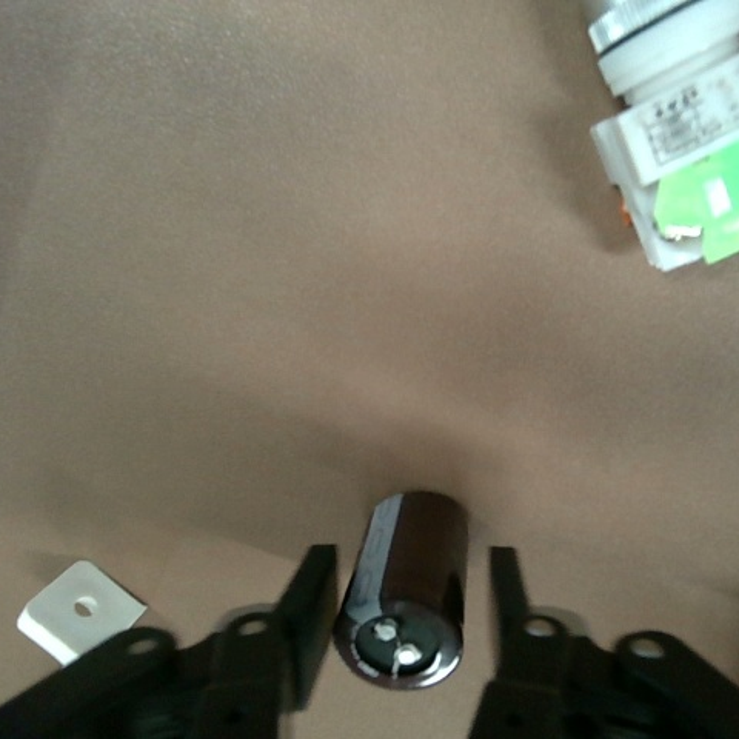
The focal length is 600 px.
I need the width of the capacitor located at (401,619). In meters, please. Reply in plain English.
In reality, the capacitor located at (401,619) is 0.026 m wide.
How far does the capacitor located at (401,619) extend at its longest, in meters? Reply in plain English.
The span of the capacitor located at (401,619) along its longest direction is 0.049 m.
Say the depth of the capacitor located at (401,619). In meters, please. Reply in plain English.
From the lens, the capacitor located at (401,619) is about 0.125 m away.
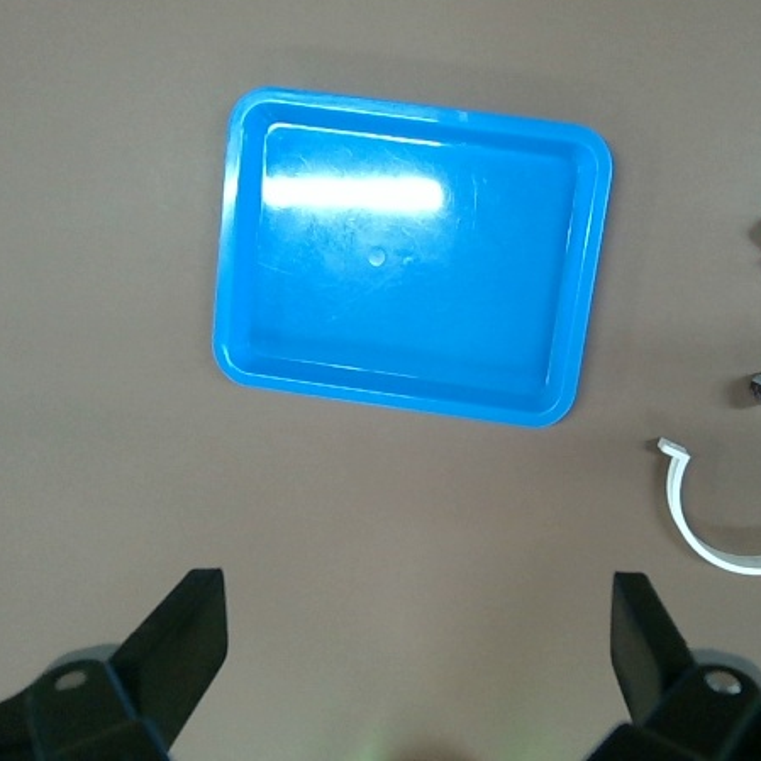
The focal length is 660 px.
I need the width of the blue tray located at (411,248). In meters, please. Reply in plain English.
In reality, the blue tray located at (411,248) is 0.332 m wide.
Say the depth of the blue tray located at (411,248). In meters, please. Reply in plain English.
From the lens, the blue tray located at (411,248) is about 0.600 m away.
